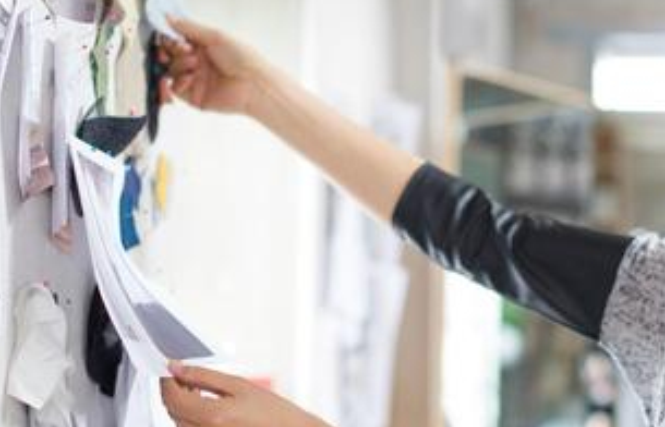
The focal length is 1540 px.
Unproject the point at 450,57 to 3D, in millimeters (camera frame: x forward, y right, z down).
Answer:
(6310, 485, -643)

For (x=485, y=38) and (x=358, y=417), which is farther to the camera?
(x=485, y=38)

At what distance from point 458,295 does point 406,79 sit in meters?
0.66

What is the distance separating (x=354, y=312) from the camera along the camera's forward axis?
3517mm

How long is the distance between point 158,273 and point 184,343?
285 millimetres

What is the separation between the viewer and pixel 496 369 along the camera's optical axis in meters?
5.05

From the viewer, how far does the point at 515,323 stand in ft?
17.1

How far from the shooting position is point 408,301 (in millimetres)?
4320

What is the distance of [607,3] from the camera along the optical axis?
8992 mm

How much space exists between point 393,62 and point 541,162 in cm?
107

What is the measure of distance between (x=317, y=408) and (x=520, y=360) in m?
2.35

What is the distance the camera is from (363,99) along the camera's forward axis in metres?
3.70

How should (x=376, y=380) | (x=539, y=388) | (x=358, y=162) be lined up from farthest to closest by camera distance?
(x=539, y=388), (x=376, y=380), (x=358, y=162)

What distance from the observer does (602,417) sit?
6036mm

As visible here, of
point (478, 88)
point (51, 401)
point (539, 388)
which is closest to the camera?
point (51, 401)

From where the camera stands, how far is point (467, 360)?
15.4 ft

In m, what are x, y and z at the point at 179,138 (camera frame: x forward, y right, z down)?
(1.72, -0.17, -0.08)

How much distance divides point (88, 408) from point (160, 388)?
0.34 feet

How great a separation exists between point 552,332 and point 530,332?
23cm

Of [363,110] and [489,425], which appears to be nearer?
[363,110]

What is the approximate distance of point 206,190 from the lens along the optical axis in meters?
3.13

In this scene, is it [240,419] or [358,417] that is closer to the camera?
[240,419]

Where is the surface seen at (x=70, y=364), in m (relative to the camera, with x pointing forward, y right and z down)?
(1.11, -0.18, 0.11)
